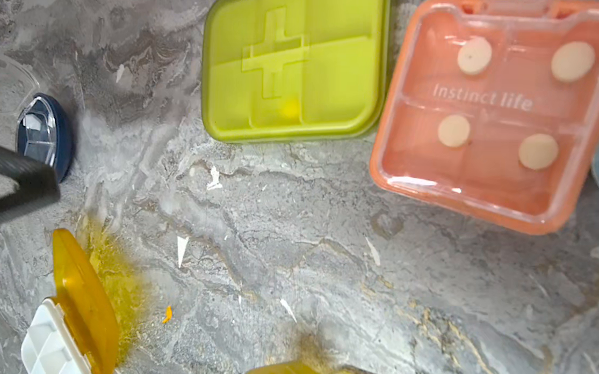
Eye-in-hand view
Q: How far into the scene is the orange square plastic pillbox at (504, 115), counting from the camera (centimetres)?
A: The orange square plastic pillbox at (504, 115) sits about 13cm away.
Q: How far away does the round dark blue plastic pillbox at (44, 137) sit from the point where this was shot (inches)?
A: I'd say 11in.
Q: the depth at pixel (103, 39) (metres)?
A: Looks like 0.28m.
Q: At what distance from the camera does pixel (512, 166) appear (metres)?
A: Looks like 0.13m.
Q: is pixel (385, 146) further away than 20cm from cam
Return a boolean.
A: false
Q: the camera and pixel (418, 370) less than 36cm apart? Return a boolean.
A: true
